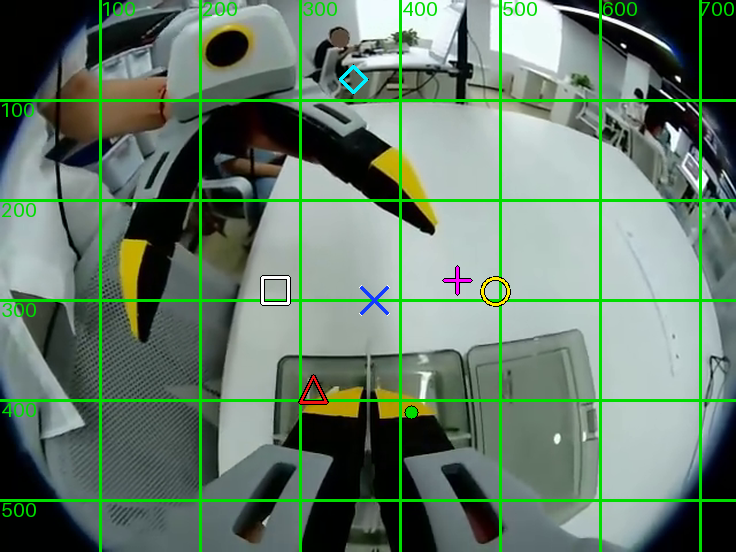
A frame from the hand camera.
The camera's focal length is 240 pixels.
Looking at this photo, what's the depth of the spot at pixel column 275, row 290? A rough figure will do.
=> approx. 9 in
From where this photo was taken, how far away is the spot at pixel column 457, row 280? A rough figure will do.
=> approx. 9 in
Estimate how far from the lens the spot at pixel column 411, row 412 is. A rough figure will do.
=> approx. 3 in
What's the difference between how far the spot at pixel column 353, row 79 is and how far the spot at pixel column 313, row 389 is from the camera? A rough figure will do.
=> approx. 65 in
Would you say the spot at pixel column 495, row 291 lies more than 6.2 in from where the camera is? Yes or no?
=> yes
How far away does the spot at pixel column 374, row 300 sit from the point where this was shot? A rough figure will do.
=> approx. 8 in
